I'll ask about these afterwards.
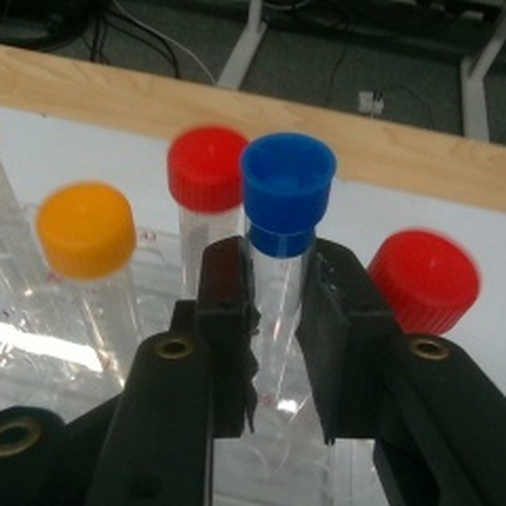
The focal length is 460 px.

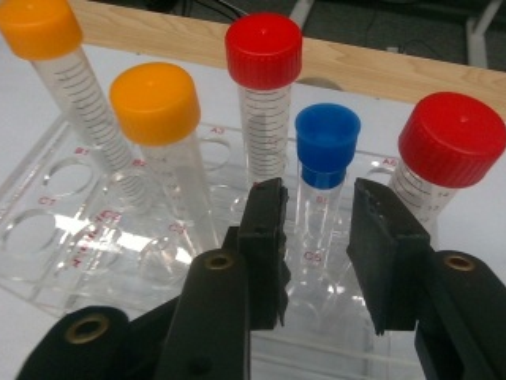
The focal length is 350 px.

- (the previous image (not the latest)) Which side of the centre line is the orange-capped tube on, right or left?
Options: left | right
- left
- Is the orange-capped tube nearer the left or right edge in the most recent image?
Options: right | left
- left
